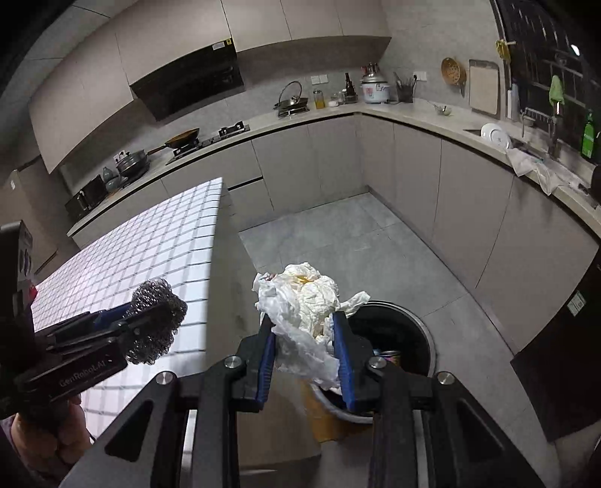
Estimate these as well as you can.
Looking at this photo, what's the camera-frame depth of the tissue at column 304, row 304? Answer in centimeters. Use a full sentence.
From the lens, the tissue at column 304, row 304 is about 11.8 cm away.
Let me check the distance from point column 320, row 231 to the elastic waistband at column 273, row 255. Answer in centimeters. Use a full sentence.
I can't find the elastic waistband in this picture.
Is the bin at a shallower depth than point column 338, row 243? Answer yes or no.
Yes.
